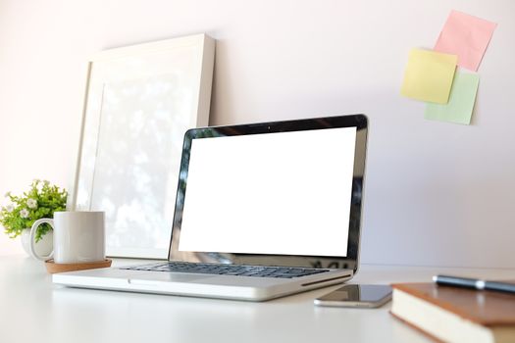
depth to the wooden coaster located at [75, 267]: 1106 millimetres
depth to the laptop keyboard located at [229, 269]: 1033 millimetres
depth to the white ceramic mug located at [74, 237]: 1122 millimetres
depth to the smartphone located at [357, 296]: 889 millimetres
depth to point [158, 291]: 941 millimetres
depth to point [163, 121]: 1399 millimetres
